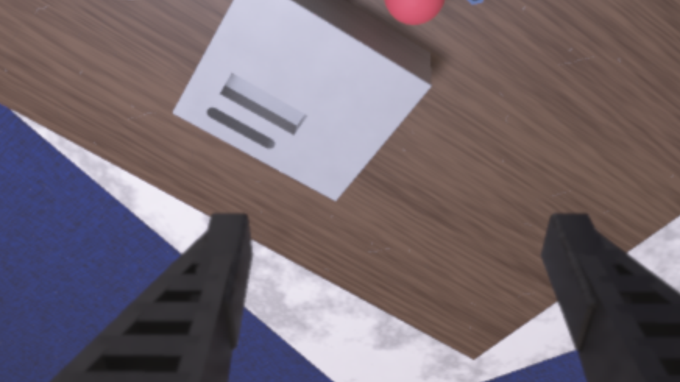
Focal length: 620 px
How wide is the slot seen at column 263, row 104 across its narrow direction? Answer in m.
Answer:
0.022 metres
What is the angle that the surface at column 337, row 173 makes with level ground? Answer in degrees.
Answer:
0°
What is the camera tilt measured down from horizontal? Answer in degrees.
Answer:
50°
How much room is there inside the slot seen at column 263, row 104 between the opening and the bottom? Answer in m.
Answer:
0.014 metres
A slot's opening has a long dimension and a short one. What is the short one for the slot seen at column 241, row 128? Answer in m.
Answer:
0.011 metres
